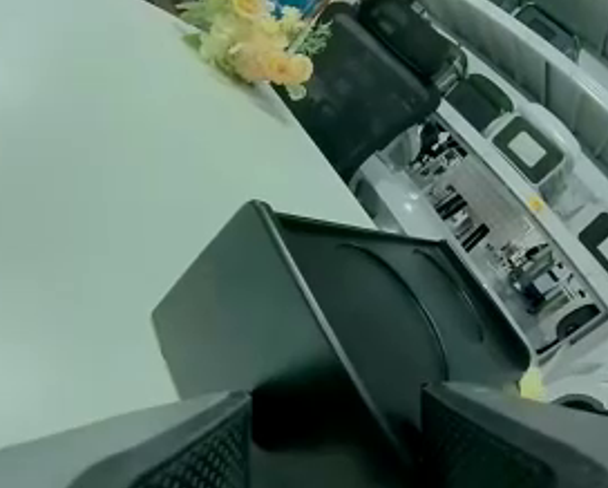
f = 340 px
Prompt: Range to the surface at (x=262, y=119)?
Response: Roughly 42.5 cm from the viewpoint.

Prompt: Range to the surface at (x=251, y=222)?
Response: Roughly 10.5 cm from the viewpoint.

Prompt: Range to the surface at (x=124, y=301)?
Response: Roughly 14.7 cm from the viewpoint.

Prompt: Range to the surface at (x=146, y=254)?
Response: Roughly 17.4 cm from the viewpoint.

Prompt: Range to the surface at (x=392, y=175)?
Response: Roughly 162.7 cm from the viewpoint.

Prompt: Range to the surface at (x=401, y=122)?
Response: Roughly 109.6 cm from the viewpoint.

